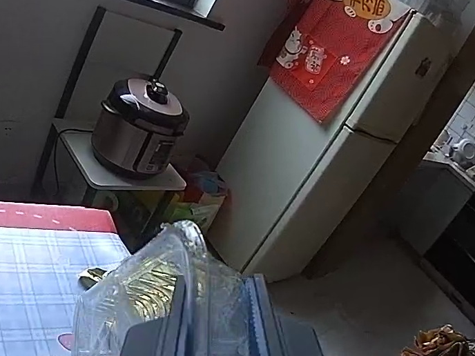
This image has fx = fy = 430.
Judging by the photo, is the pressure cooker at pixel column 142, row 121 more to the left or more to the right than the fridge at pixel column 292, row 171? Left
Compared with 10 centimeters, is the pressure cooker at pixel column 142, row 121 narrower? No
